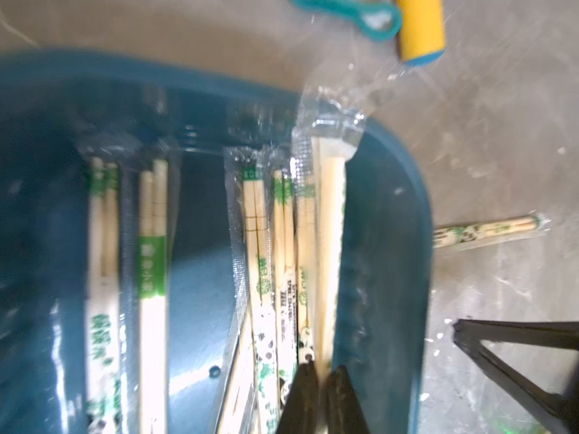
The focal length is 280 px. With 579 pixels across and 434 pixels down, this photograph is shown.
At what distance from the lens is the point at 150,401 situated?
0.140 meters

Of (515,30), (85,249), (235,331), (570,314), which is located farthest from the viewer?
(570,314)

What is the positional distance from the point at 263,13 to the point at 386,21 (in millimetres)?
72

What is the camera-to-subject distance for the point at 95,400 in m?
0.131

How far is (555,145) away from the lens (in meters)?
0.241

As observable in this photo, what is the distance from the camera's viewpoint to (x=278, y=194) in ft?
0.465

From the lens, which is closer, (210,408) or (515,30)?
(210,408)

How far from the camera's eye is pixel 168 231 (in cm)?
13.8

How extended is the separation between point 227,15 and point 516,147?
241 millimetres

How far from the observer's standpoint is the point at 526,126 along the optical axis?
0.224m

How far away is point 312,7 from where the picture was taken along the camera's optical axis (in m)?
0.152

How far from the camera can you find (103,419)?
0.133 m

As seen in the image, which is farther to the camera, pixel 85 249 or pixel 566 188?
pixel 566 188

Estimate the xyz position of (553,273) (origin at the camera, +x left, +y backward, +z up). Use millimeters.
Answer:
(-270, -260, -54)

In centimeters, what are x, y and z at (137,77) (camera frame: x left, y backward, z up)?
(3.8, -7.6, 3.3)

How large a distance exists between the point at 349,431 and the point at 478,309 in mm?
221

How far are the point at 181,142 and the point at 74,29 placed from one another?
5.5cm

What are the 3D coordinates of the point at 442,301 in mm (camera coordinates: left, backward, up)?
(-121, -208, -62)

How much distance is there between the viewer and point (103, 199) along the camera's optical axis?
5.03 inches

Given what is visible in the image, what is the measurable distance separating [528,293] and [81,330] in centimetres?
34.1

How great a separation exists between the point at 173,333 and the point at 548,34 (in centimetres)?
35.5

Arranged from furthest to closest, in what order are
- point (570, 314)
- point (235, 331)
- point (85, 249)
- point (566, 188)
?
point (570, 314) > point (566, 188) > point (235, 331) > point (85, 249)

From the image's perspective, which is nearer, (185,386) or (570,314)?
(185,386)
